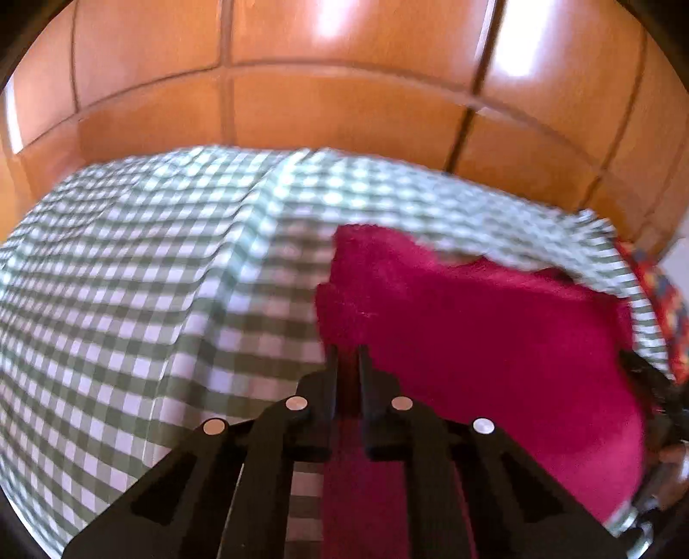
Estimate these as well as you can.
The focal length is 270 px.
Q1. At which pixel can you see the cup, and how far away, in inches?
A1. Not in the image.

Q2. Which of the crimson garment near x=473, y=336 and the surface at x=342, y=468 is at the greater distance from the camera?
A2. The crimson garment near x=473, y=336.

